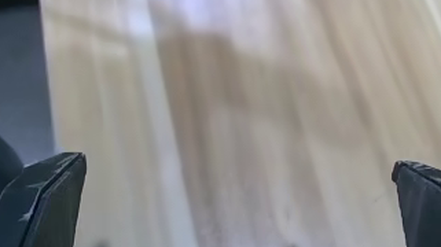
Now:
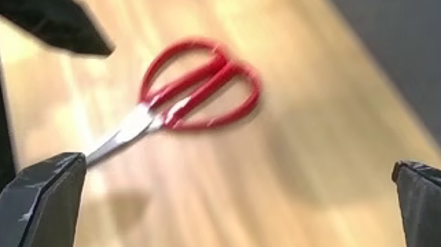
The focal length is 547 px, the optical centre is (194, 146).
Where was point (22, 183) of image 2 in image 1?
on the gripper
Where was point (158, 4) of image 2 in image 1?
out of view
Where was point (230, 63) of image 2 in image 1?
out of view
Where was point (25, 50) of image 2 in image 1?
out of view
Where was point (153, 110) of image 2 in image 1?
out of view
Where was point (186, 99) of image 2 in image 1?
out of view
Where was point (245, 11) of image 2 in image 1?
out of view
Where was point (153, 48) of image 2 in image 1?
out of view
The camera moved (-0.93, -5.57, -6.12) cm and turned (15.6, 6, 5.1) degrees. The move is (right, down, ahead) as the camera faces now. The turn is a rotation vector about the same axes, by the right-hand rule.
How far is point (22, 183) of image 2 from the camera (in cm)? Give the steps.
Same point in image 1: it moves with the camera, so can't triangulate
Depth ≈ 10.4 cm
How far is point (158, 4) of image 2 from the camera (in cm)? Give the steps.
Same point in image 1: out of view, so can't triangulate
Depth ≈ 47.9 cm
